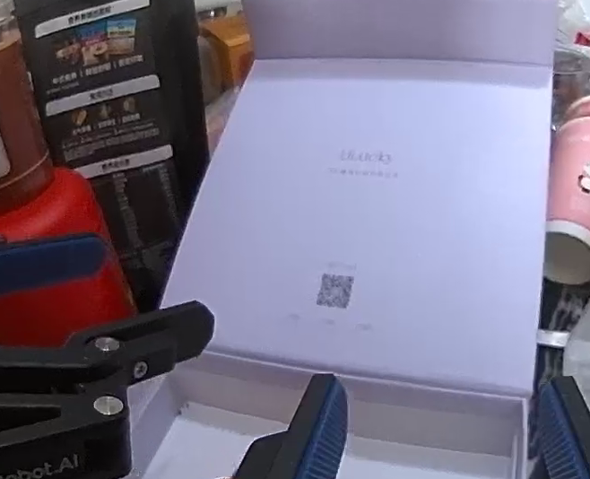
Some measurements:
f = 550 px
What is the distance between the camera and the spot at pixel column 315, row 168 in centimetres? No need to be exact. Write numbers in words. Answer: thirty-five centimetres
Let me know whether the spot at pixel column 168, row 210 is farther from the camera than 18 centimetres. Answer: yes
Between the spot at pixel column 302, row 211 and the spot at pixel column 446, row 201, how far is it in centimetres? No need to be exact. Write numbers in words. Answer: nine centimetres
Am I right that the spot at pixel column 374, row 459 is closer to the camera than the spot at pixel column 400, row 40, or not? Answer: yes
Judge whether the spot at pixel column 302, row 211 lies more than 23 centimetres away from the camera. Answer: yes
Tell me the distance between the spot at pixel column 315, row 168 and the spot at pixel column 374, row 459. Answer in centimetres. No need to be exact. Write numbers in words. Answer: eighteen centimetres
Where along the depth axis is the spot at pixel column 514, row 211, counting from the camera in centimetres? No need to be exact. Write numbers in words. Answer: twenty-nine centimetres
distance from camera to the spot at pixel column 446, row 201 in centimetres? No need to be exact. Write numbers in words. Answer: thirty-one centimetres
